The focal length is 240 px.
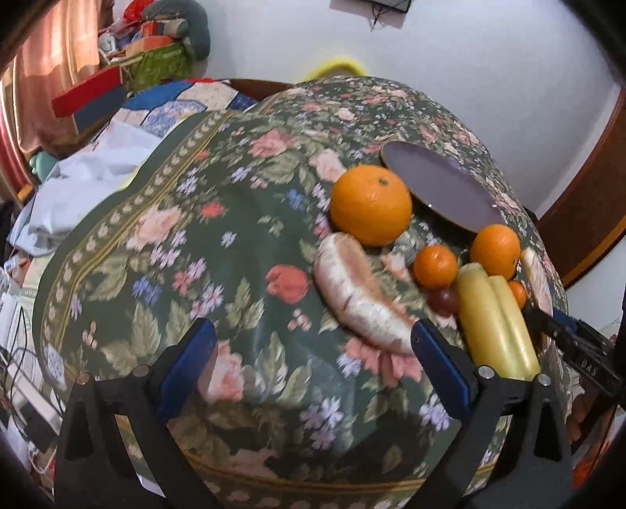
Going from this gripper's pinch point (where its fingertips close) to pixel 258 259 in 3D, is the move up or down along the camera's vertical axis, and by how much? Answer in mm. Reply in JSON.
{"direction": "up", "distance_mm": 30}

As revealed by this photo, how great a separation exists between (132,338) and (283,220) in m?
0.132

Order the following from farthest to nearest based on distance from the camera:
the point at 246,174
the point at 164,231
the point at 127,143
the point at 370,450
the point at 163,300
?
the point at 127,143
the point at 246,174
the point at 164,231
the point at 163,300
the point at 370,450

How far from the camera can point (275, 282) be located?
14.5cm

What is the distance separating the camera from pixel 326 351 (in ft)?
0.418

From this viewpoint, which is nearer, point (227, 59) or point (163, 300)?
point (163, 300)

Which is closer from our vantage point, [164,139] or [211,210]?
[211,210]

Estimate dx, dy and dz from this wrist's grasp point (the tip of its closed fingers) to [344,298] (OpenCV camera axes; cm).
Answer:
(1.8, -0.9, 0.6)

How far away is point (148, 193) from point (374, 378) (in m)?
0.263

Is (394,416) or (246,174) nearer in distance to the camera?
(394,416)

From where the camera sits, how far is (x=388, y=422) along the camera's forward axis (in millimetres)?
106

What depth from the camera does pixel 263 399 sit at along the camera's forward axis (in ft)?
0.345

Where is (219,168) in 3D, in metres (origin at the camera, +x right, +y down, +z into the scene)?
(-0.097, -0.087, 0.224)

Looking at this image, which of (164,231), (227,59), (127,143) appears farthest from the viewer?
(227,59)

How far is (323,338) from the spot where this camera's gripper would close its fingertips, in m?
0.015

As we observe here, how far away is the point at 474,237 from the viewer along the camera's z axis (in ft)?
0.811

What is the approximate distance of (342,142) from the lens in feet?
0.949

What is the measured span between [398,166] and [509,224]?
0.216 metres

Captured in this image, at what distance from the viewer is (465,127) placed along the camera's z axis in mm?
544

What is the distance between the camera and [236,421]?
0.316 feet

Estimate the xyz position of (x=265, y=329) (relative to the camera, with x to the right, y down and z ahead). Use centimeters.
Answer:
(-2.7, 4.3, 12.7)

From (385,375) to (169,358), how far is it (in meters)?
0.114

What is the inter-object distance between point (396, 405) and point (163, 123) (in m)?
0.827

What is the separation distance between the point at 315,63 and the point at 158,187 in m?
1.389

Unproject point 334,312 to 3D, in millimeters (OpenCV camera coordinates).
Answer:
(12, 35, 140)

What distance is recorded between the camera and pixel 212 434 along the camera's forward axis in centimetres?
9.0

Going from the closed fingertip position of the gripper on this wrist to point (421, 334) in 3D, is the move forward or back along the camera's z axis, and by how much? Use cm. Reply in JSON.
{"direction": "back", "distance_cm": 3.5}
